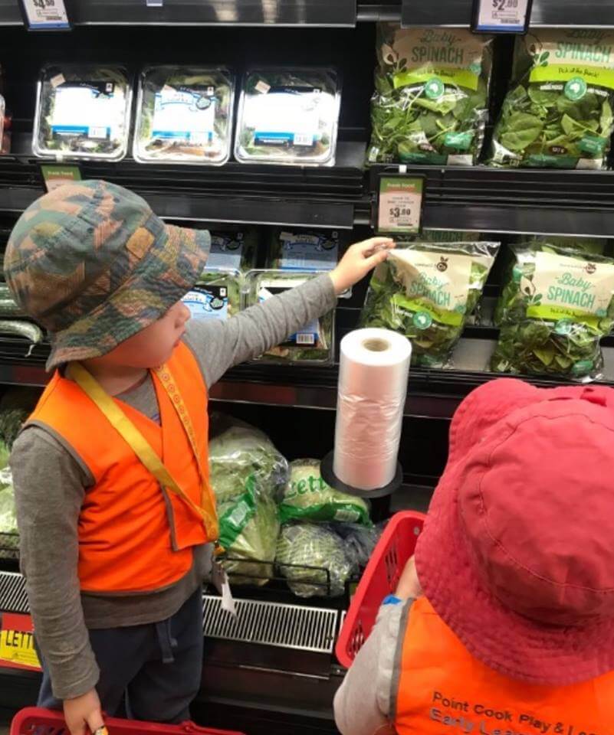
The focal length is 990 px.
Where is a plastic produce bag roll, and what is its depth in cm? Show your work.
Pixel: (369, 406)
Edge pixels: (362, 489), (377, 328)
Size in pixels = sqrt((377 - 362)^2 + (489 - 328)^2) = 162 px
Real size ≈ 23.9 cm
Distance from the camera = focal length * real size / size in pixels = 990 * 23.9 / 162 = 146.1 cm
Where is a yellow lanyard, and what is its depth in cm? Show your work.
Pixel: (145, 445)
Edge pixels: (79, 362), (218, 534)
Size in pixels = sqrt((218 - 79)^2 + (534 - 362)^2) = 221 px
Real size ≈ 29.6 cm
Distance from the camera = focal length * real size / size in pixels = 990 * 29.6 / 221 = 132.6 cm
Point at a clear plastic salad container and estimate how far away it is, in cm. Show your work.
Pixel: (288, 116)
Edge pixels: (234, 145), (340, 89)
Size in pixels = sqrt((340 - 234)^2 + (145 - 89)^2) = 120 px
Real size ≈ 19.1 cm
Distance from the camera = focal length * real size / size in pixels = 990 * 19.1 / 120 = 157.6 cm
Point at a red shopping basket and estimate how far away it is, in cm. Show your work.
Pixel: (376, 581)
Edge pixels: (336, 654), (416, 511)
Size in pixels = sqrt((416 - 336)^2 + (654 - 511)^2) = 164 px
Real size ≈ 25.0 cm
Distance from the camera = focal length * real size / size in pixels = 990 * 25.0 / 164 = 150.9 cm
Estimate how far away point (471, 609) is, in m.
1.079
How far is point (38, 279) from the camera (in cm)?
116.0
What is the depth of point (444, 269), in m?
1.555
